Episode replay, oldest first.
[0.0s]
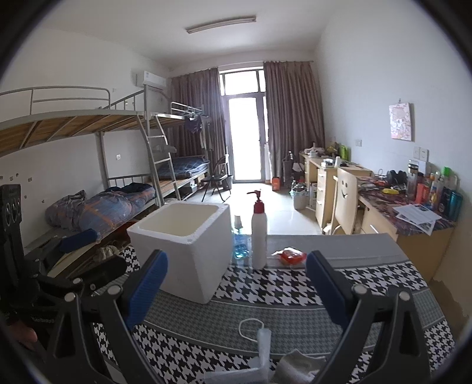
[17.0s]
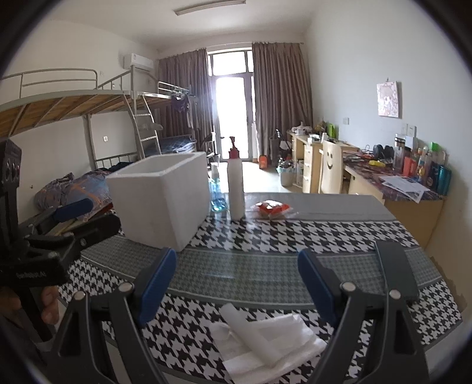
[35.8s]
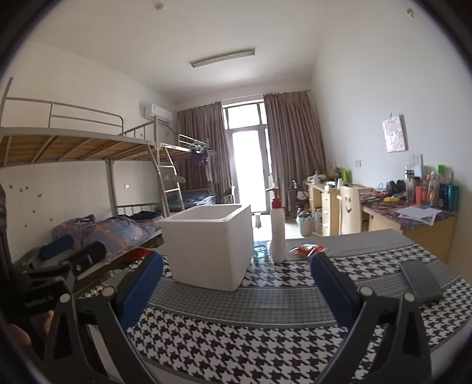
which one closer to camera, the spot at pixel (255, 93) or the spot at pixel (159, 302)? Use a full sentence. The nearer to the camera, of the spot at pixel (255, 93) and the spot at pixel (159, 302), is the spot at pixel (159, 302).
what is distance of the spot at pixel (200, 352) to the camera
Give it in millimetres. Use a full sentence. The scene depth at the spot at pixel (200, 352) is 193 mm.
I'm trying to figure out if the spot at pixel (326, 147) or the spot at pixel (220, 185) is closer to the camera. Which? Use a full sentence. Looking at the spot at pixel (326, 147) and the spot at pixel (220, 185), what sits nearer the lens is the spot at pixel (326, 147).
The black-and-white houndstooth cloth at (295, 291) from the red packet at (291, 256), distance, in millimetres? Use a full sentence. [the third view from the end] Taking depth into account, the black-and-white houndstooth cloth at (295, 291) and the red packet at (291, 256) are 103 mm apart.
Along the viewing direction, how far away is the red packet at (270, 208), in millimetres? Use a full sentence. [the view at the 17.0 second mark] Relative to the camera, the red packet at (270, 208) sits at a depth of 436 mm.
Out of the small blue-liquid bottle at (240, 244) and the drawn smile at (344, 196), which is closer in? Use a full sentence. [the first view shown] Of the two, the small blue-liquid bottle at (240, 244) and the drawn smile at (344, 196), the one nearest the camera is the small blue-liquid bottle.
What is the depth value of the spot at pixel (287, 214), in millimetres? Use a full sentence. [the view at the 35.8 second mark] Along the camera's viewing axis, the spot at pixel (287, 214) is 3572 mm out.
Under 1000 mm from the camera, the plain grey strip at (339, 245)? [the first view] yes
